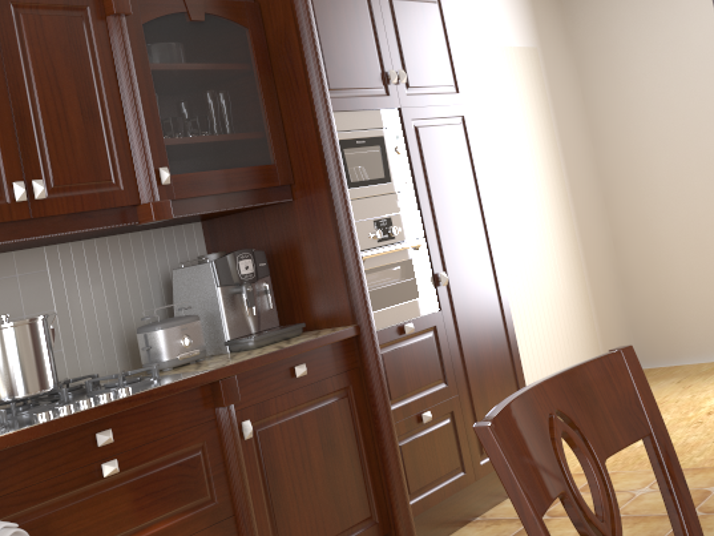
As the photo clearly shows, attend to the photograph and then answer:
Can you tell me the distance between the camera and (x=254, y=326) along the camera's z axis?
151 inches

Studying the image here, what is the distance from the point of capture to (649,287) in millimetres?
6909

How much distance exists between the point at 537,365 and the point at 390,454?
2.32 m

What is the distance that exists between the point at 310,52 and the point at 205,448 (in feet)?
4.40

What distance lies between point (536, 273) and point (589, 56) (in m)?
1.54

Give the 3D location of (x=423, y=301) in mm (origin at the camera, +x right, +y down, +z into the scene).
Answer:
(241, 118, 4277)

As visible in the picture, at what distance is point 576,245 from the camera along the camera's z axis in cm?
660

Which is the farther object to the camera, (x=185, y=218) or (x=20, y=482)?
(x=185, y=218)

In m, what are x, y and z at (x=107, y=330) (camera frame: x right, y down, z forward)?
(-0.80, 0.20, 3.83)

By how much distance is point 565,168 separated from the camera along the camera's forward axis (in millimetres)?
6652

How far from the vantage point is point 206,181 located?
11.9 ft

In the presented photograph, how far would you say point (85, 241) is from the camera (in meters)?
3.81

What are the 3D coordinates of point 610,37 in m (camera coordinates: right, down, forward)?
(1.50, -1.35, 6.81)

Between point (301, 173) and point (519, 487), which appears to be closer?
point (519, 487)

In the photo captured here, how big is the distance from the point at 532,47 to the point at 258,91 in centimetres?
304

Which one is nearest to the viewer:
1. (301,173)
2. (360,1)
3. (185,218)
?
(185,218)

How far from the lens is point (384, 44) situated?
430 centimetres

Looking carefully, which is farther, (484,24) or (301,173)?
(484,24)

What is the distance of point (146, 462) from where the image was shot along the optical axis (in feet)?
10.3

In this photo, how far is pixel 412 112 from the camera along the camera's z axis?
4.39 m

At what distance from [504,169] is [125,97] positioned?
3.05 meters

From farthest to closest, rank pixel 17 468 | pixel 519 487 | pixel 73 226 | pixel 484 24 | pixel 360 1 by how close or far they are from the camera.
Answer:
pixel 484 24, pixel 360 1, pixel 73 226, pixel 17 468, pixel 519 487

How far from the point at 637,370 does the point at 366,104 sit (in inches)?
119
